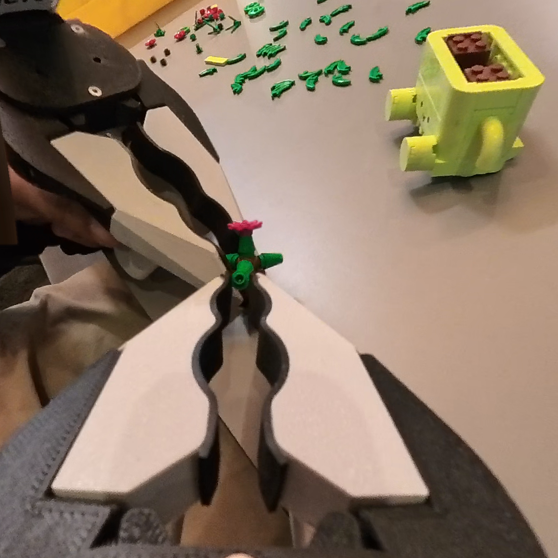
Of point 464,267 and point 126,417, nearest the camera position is point 126,417.
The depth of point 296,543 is 12cm.
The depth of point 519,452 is 12cm.
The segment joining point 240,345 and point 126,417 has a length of 11cm.
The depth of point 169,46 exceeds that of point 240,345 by 31cm.
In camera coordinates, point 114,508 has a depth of 6cm.
